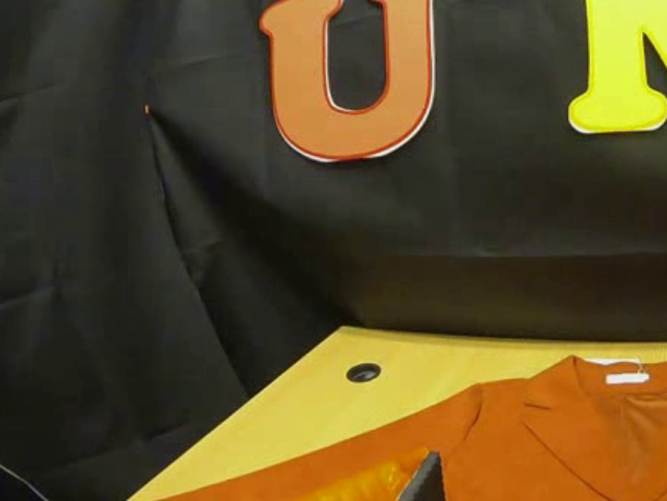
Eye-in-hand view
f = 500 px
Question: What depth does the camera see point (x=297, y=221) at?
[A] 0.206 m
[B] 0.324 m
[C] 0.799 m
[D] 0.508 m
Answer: C

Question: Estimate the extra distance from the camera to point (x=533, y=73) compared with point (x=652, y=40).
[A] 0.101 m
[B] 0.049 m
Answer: A

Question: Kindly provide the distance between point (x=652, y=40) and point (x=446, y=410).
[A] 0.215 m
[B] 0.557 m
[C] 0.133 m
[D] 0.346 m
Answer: B

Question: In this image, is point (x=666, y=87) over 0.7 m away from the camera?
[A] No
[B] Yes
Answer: A

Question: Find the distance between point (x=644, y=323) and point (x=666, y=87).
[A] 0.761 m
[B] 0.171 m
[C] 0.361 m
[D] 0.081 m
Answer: C

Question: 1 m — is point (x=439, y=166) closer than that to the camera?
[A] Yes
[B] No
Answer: A

